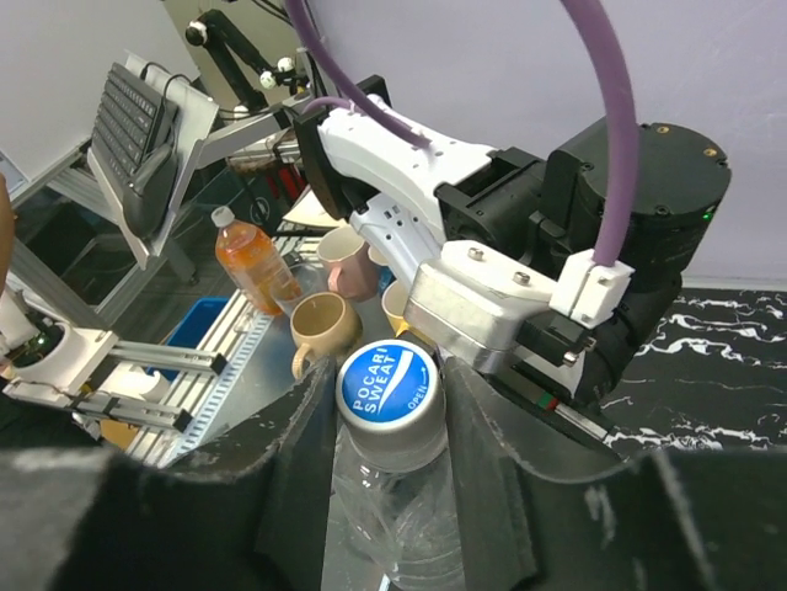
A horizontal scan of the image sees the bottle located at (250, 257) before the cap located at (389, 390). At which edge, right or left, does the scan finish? right
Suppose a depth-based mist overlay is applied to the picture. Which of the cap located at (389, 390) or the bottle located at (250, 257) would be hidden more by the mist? the bottle
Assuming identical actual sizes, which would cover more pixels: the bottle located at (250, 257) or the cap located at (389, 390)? the cap
